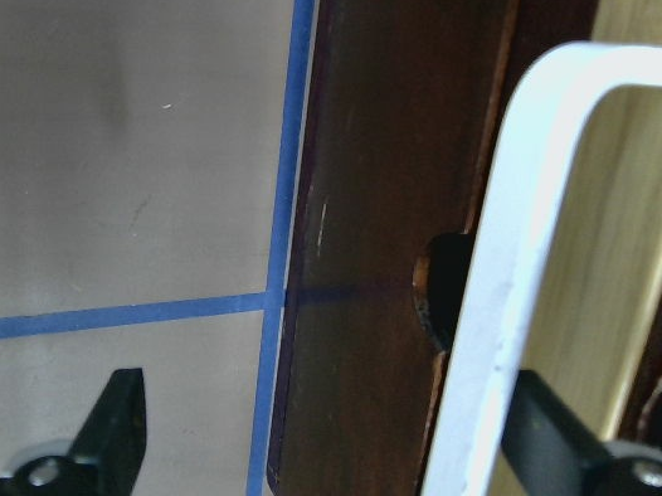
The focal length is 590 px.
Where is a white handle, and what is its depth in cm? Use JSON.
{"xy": [556, 93], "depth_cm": 11.7}
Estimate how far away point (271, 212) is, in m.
0.290
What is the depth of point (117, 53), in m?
0.243
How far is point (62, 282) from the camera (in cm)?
26.3
